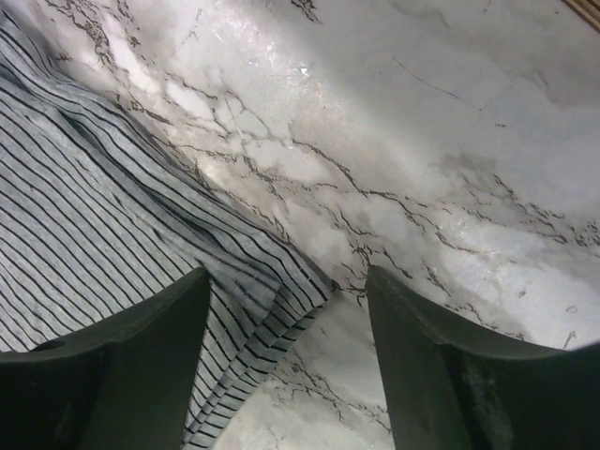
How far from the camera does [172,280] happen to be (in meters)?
0.165

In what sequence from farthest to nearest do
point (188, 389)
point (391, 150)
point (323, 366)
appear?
1. point (323, 366)
2. point (391, 150)
3. point (188, 389)

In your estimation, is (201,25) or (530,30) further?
(201,25)

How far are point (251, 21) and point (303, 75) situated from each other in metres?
0.030

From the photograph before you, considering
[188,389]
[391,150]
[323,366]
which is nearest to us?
[188,389]

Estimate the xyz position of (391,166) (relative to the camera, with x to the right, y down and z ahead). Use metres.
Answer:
(0.035, -0.024, 0.144)

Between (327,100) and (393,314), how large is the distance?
8.6 cm

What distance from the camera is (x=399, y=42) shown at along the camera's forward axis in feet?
0.446

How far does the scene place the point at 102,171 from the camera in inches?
6.02

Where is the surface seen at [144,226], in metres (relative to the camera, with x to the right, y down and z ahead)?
(-0.069, 0.000, 0.160)

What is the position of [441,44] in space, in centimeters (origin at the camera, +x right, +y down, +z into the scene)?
(5.1, -6.7, 13.3)

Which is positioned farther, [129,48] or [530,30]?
[129,48]

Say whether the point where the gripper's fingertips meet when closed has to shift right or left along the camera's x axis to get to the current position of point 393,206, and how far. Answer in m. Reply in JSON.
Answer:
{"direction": "right", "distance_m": 0.042}

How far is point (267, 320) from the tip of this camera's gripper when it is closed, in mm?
25

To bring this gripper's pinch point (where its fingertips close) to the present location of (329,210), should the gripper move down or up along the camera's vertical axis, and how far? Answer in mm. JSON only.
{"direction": "up", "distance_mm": 26}

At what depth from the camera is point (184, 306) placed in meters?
0.115

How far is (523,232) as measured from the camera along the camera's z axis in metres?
0.139

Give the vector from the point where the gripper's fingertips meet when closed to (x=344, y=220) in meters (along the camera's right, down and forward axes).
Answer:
(0.023, -0.022, 0.002)

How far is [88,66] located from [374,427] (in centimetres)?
20.5

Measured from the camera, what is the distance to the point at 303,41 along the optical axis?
0.142 metres

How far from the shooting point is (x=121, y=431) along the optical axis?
0.250ft

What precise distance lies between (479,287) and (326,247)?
0.063m

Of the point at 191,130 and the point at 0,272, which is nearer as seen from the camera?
the point at 191,130

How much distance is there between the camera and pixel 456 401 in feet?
0.206

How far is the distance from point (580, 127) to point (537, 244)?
0.044 metres

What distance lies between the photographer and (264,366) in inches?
6.45

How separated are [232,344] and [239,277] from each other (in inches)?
1.21
